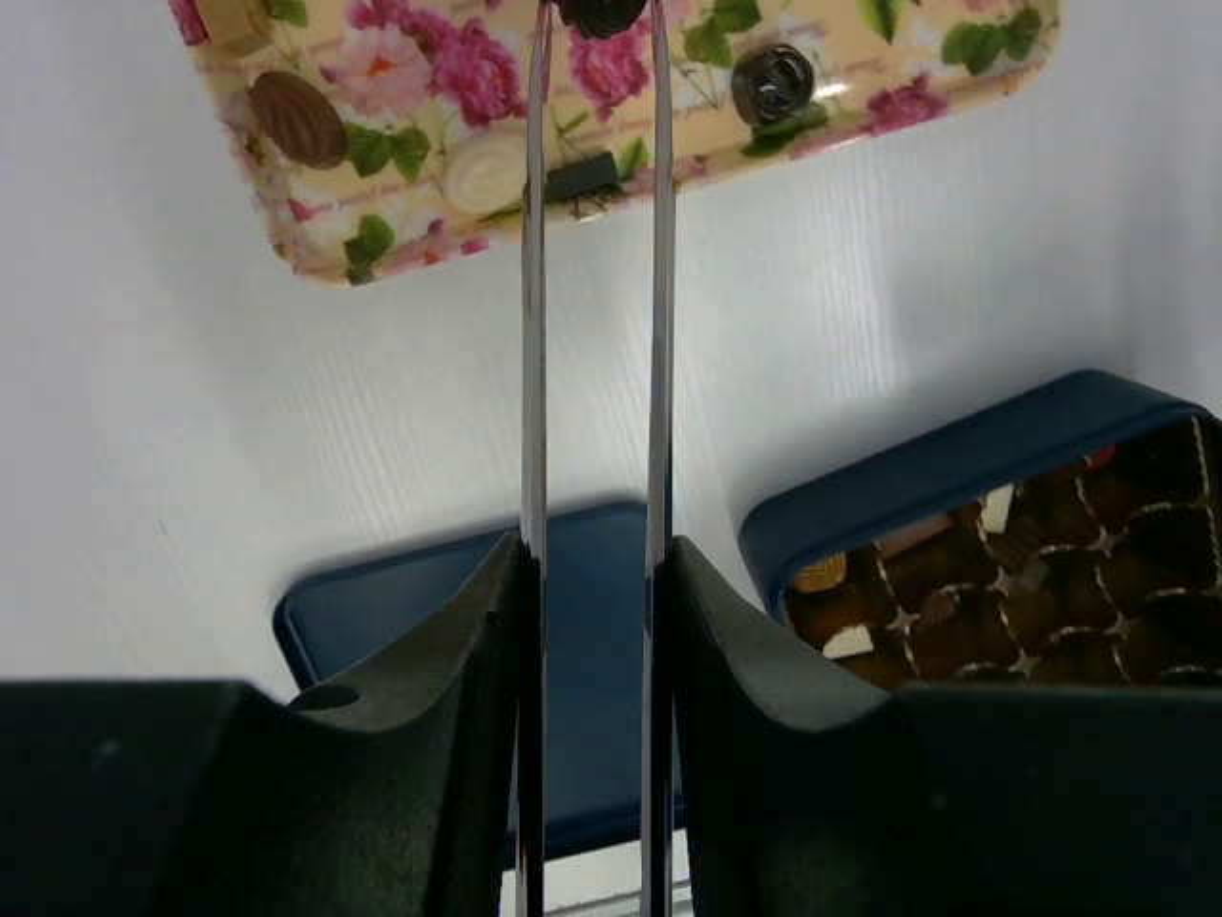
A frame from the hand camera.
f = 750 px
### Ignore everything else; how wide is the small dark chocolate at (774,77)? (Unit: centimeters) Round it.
I'd estimate 3 cm.

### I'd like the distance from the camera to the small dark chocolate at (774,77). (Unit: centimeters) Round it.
Close to 26 cm.

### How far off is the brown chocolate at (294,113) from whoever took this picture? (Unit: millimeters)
256 mm.

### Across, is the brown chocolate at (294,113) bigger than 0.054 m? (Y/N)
N

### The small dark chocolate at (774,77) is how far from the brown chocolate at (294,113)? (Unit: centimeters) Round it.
It comes to 17 cm.

